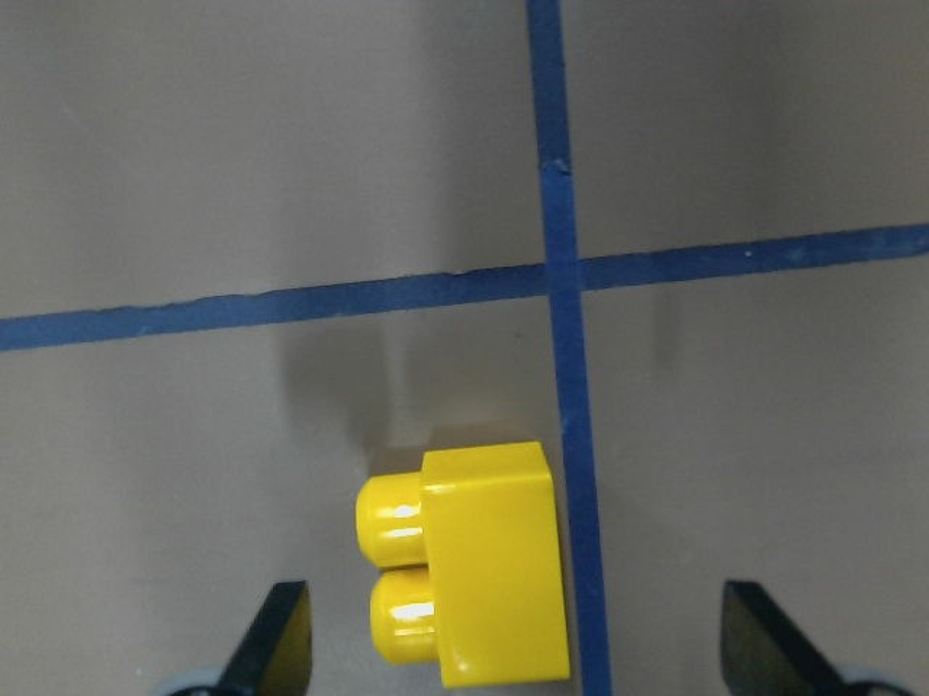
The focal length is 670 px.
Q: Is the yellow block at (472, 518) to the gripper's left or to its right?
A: Confirmed: left.
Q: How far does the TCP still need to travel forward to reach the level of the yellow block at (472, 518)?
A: Approx. 3.0 centimeters.
